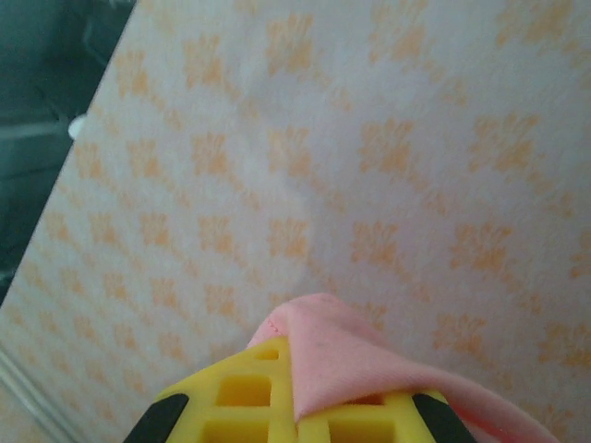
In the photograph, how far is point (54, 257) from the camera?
22.24 inches

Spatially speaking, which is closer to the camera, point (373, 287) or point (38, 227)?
point (373, 287)

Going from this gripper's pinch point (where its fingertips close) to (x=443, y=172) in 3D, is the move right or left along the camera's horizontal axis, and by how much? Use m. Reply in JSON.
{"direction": "right", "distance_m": 0.124}

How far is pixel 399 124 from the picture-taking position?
1.022ft

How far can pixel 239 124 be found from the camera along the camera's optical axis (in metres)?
0.369

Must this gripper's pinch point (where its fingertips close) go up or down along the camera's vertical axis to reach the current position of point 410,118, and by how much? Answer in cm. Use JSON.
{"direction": "up", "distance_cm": 12.0}

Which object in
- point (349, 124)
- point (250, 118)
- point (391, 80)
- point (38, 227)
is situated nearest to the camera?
point (391, 80)

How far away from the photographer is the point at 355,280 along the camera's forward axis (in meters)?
0.380

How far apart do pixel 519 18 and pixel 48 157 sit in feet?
11.921

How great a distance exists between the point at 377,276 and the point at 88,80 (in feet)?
8.846

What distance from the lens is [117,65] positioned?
15.62 inches

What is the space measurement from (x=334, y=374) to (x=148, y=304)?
0.513m

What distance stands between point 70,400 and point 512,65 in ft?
2.935

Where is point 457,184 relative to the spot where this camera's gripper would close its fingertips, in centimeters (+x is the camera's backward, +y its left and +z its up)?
(-21.7, -13.6, 6.5)

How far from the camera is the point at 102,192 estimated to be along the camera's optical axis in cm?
47.6

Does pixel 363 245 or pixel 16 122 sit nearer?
pixel 363 245

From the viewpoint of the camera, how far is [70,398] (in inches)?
27.87

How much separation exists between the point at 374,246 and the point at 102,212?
37.0 centimetres

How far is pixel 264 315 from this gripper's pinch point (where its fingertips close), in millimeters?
365

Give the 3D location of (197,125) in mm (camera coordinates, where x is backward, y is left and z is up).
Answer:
(-388, 110, 100)

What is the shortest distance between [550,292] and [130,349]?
577 mm

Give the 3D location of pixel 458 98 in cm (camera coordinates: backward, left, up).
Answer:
(-28.8, -12.8, 9.6)

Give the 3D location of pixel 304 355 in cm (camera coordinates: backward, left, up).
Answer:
(-7.8, -0.1, -3.0)

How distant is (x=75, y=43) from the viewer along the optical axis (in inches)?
90.66

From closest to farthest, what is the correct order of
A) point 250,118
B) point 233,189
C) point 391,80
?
point 391,80 → point 250,118 → point 233,189

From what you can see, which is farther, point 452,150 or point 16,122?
point 16,122

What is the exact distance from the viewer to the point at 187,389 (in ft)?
0.216
